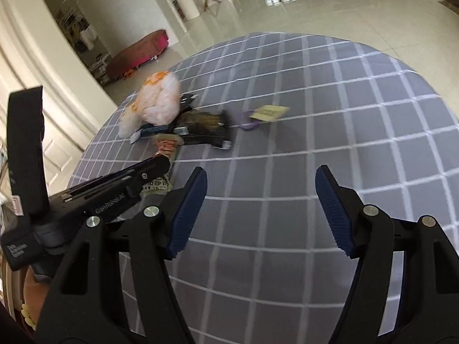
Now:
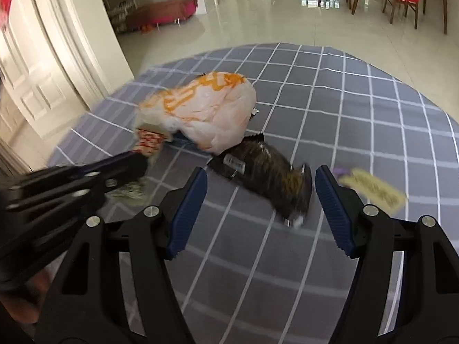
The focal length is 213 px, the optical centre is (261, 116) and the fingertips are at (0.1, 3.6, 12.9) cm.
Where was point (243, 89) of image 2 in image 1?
[166, 78]
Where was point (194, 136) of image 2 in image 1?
[146, 118]
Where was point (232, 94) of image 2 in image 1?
[162, 84]
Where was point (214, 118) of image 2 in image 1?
[157, 102]
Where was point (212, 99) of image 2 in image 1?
[152, 91]
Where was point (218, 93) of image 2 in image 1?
[154, 86]
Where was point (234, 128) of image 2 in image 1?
[166, 105]
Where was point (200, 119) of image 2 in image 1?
[149, 106]
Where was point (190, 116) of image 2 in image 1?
[144, 107]
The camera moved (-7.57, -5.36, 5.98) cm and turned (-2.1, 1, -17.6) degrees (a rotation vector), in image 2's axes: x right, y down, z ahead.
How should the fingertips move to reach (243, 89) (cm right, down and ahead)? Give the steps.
In image 1: (166, 78)
Lens distortion: too large to triangulate
Estimated depth: about 14.5 cm
Right of the camera = (x - centre x) * depth / focal length = (243 - 261) * 14.5 / 213 = -1.2 cm
Down from the camera = (y - centre y) * depth / focal length = (89 - 116) * 14.5 / 213 = -1.8 cm
From the fingertips = (right, down, depth) - fingertips = (-1.2, -1.8, 14.5) - (0.1, 3.6, 12.9) = (-1.3, -5.4, 1.6) cm
Between the fingers? no
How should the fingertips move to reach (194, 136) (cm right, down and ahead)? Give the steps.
In image 1: (146, 118)
Lens distortion: too large to triangulate
Estimated depth: about 14.1 cm
Right of the camera: about -4.6 cm
Down from the camera: about 1.4 cm
From the fingertips = (right, down, depth) - fingertips = (-4.6, 1.4, 14.1) - (0.1, 3.6, 12.9) = (-4.7, -2.2, 1.2) cm
Between the fingers? no
